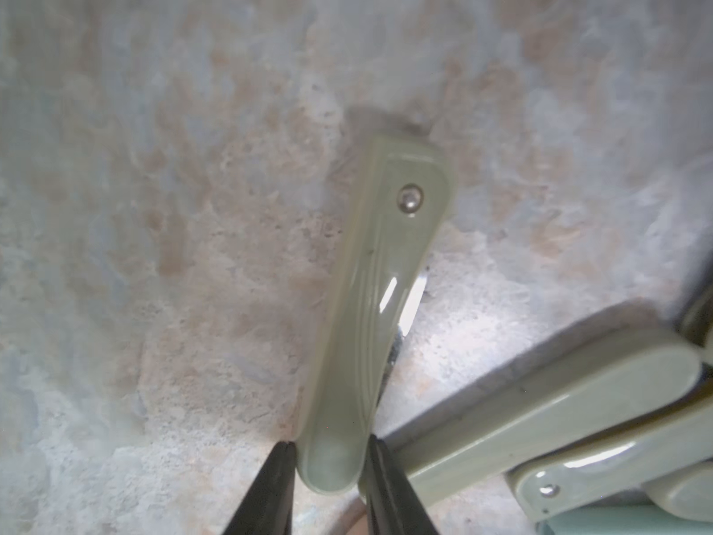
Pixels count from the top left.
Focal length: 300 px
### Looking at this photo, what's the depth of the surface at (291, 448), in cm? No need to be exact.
9 cm

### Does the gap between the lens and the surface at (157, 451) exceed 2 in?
Yes

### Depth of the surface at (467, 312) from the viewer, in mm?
80 mm

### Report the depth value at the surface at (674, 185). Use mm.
71 mm

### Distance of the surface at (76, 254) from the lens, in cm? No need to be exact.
7 cm

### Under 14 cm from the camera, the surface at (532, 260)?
Yes

